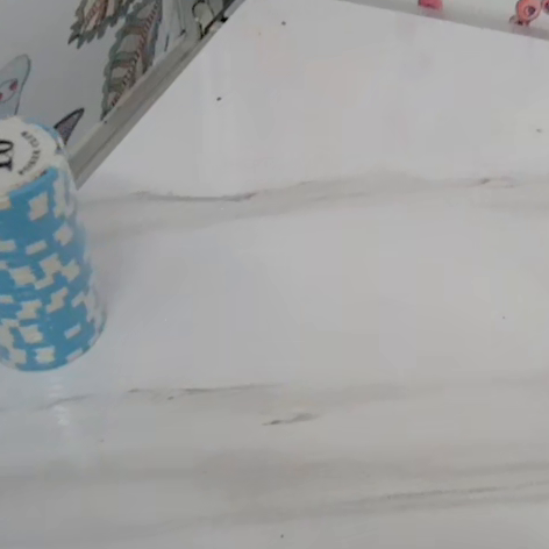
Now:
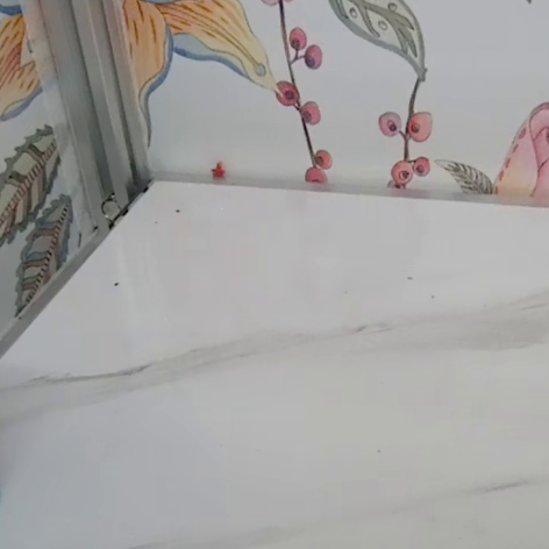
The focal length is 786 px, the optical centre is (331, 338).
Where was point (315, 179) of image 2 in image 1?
[430, 4]
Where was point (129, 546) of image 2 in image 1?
[241, 383]
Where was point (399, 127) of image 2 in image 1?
out of view
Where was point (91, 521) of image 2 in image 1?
[200, 352]
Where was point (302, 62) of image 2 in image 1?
out of view
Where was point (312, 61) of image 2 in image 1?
out of view
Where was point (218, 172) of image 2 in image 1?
out of view
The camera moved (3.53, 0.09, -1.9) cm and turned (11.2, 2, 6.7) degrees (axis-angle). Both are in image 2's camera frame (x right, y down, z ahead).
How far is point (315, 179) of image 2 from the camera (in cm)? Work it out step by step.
Same point in image 1: (430, 4)
Lens distortion: small, but non-square pixels can throw off triangulation
Estimated depth ≈ 51.6 cm
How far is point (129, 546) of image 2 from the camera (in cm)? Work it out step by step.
Same point in image 1: (241, 383)
Lens distortion: small, but non-square pixels can throw off triangulation
Estimated depth ≈ 26.9 cm
